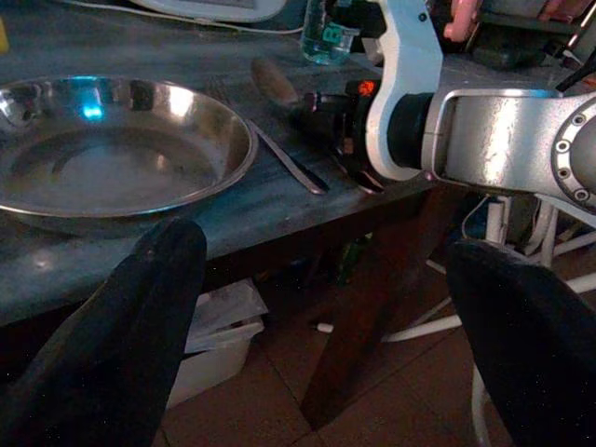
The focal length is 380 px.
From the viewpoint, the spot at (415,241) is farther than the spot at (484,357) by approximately 33.7 centimeters.
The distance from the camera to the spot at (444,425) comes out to 86.0 centimeters.
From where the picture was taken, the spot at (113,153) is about 23.6 centimeters away.
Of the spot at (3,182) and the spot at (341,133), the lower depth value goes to the spot at (3,182).
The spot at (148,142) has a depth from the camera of 25.0 centimeters.
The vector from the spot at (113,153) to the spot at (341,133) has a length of 14.6 centimeters.
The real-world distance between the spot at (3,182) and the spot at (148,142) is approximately 8.4 centimeters.
